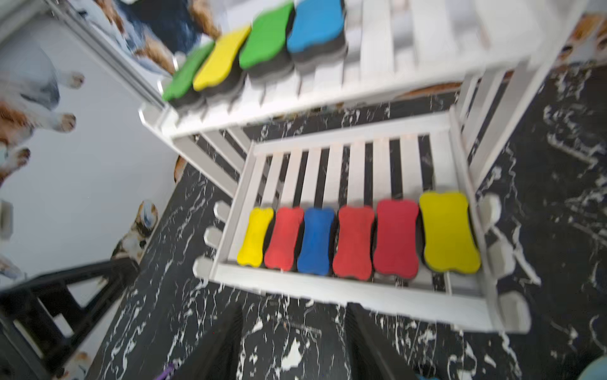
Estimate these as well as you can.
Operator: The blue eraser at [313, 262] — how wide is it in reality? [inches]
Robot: 1.2 inches or so.
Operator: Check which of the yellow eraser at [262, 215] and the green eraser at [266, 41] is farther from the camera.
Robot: The yellow eraser is more distant.
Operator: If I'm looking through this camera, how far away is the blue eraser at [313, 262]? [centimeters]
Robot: The camera is 22.1 centimeters from the blue eraser at [313, 262].
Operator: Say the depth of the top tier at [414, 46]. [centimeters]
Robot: About 12.8 centimeters.
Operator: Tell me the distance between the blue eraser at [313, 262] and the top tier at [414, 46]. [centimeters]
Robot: Approximately 18.3 centimeters.
